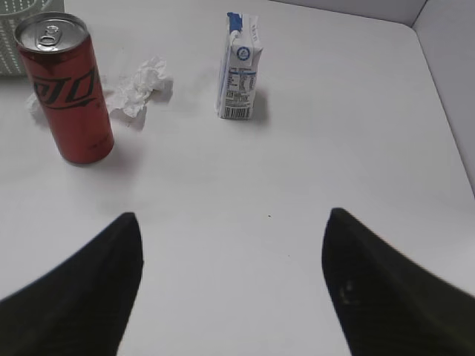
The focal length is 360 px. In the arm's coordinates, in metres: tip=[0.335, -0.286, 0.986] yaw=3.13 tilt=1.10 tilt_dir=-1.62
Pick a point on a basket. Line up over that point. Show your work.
Basket: at (10, 63)
Where the gripper would land: below the image
Gap right in the image ≈ -0.233 m
Gap up in the image ≈ 0.292 m
Image right, in the arm's axes = (cos(yaw), sin(yaw)) = (cos(3.13), sin(3.13)) = (-1.000, 0.012)
Image up, in the arm's axes = (-sin(yaw), cos(yaw)) = (-0.012, -1.000)
Move = gap right × image right + gap up × image up = -0.233 × (-1.000, 0.012) + 0.292 × (-0.012, -1.000) = (0.229, -0.295) m
Goal = tip + move = (0.335, -0.286) + (0.229, -0.295) = (0.564, -0.581) m
Length of the move = √(0.229² + (-0.295)²) = 0.373 m
Already lined up (within 0.02 m)? 0.373 ≥ 0.02, so no
